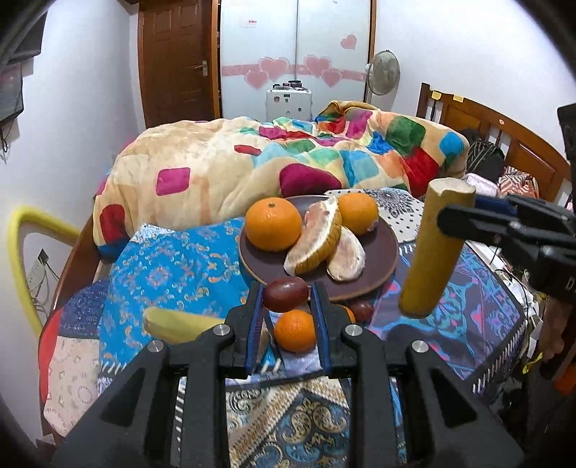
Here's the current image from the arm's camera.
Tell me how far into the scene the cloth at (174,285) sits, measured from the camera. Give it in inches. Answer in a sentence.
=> The distance from the camera to the cloth at (174,285) is 9.0 inches.
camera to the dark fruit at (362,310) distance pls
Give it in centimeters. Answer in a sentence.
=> The depth of the dark fruit at (362,310) is 18.6 centimeters.
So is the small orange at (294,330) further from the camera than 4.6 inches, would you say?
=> yes
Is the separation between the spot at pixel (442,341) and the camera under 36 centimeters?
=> yes
